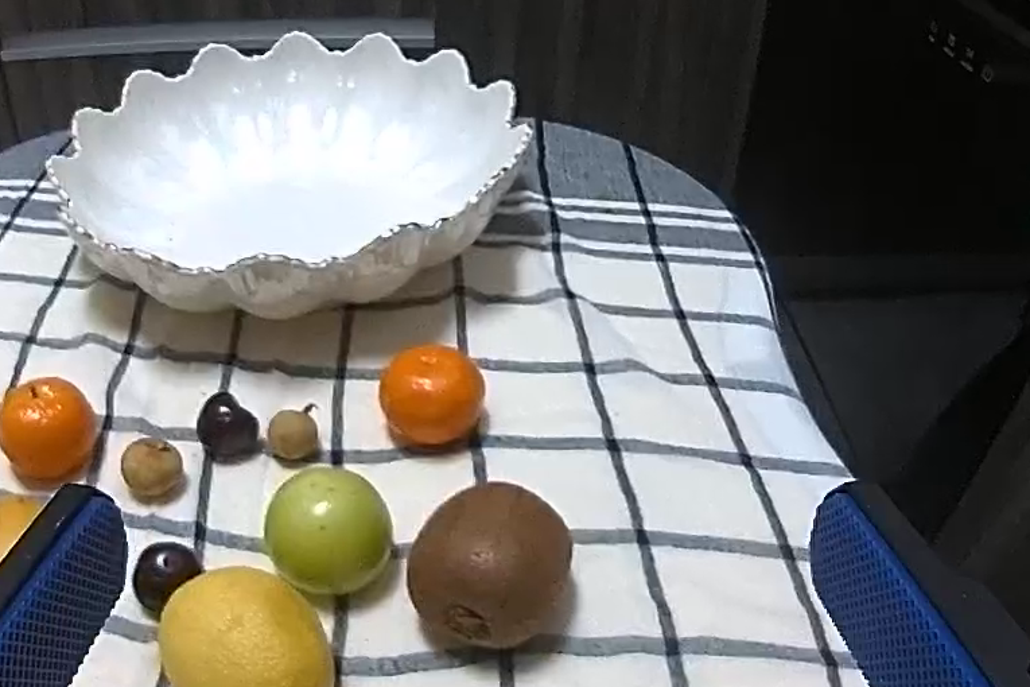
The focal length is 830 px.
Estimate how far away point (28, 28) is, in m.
0.97
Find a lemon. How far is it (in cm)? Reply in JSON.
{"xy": [241, 647], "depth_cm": 22.5}
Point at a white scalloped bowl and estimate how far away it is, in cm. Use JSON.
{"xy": [294, 178], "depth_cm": 56.1}
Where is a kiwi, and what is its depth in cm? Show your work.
Location: (489, 555)
Edges: (412, 545), (565, 584)
Apparent size = sqrt((565 - 412)**2 + (584 - 545)**2) = 158 px
True size ~ 5.4 cm
Distance from the camera = focal length * true size / apparent size = 830 * 5.4 / 158 = 28.4 cm
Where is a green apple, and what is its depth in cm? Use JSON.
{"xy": [323, 531], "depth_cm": 28.0}
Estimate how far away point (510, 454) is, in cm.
36.4
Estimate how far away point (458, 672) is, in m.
0.27
